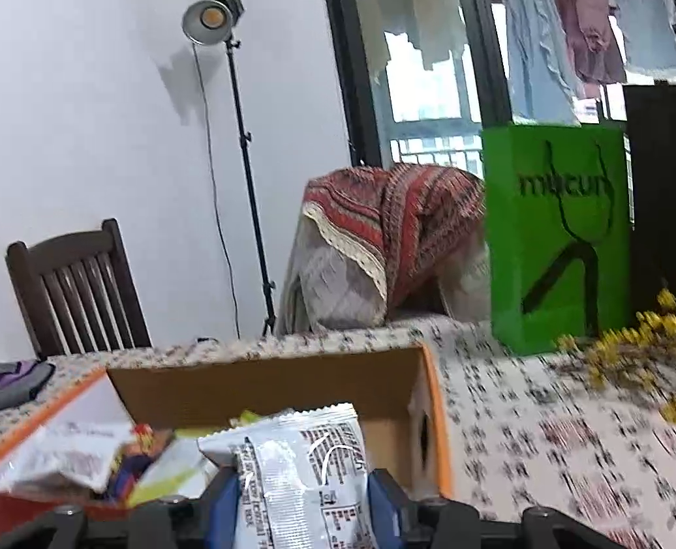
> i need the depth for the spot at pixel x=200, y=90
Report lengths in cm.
184cm
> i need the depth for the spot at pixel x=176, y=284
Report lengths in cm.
160cm
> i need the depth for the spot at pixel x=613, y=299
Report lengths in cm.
53cm
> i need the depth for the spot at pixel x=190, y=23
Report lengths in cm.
150cm
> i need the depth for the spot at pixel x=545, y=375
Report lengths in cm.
48cm
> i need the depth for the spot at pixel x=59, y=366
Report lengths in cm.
72cm
